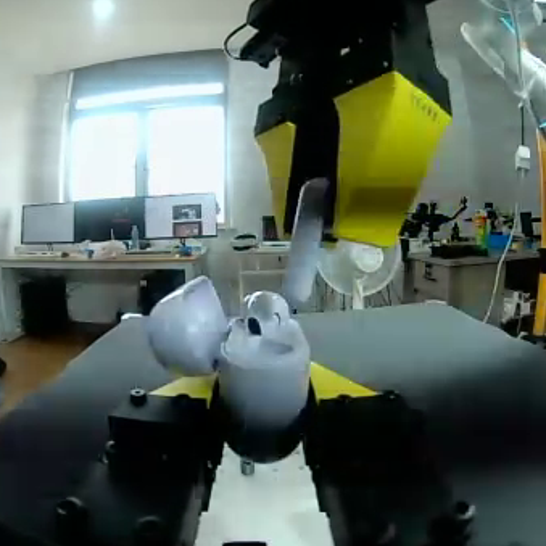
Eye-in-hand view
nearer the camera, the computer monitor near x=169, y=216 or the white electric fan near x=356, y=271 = The white electric fan.
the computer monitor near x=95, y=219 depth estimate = 252.7 cm.
